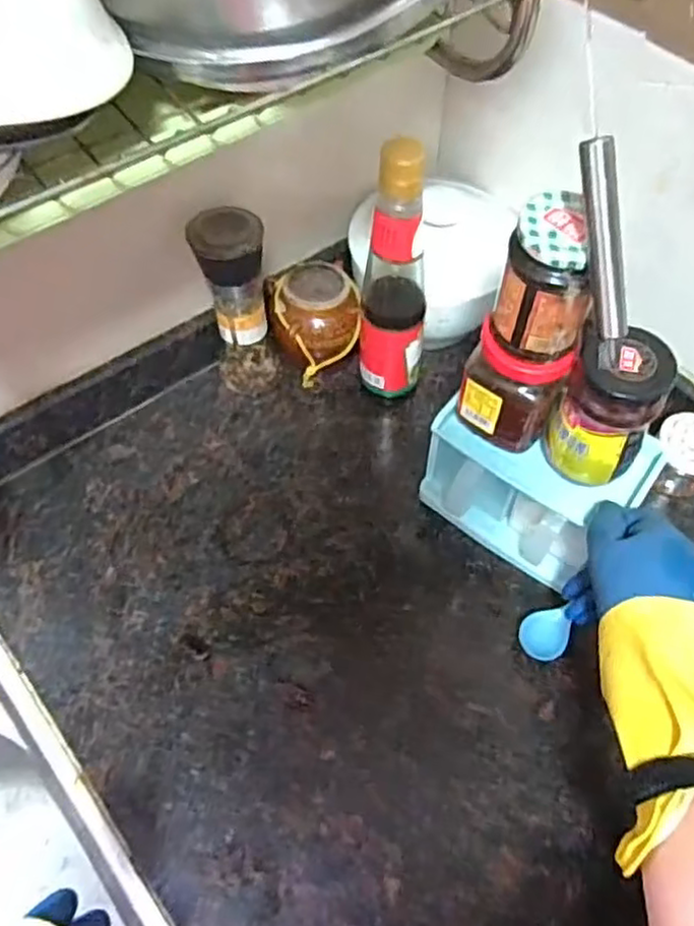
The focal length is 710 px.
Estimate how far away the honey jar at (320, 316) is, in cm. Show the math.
Edges: (312, 260), (312, 387)
True span ~ 12.6 cm
Apparent span = 387 - 260 = 127 px
Distance = focal length * true span / apparent span = 710 * 12.6 / 127 = 70.4 cm
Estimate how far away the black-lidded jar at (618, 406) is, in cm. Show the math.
Edges: (642, 329), (575, 483)
True span ~ 12.4 cm
Apparent span = sqrt((642 - 575)**2 + (483 - 329)**2) = 168 px
Distance = focal length * true span / apparent span = 710 * 12.4 / 168 = 52.4 cm
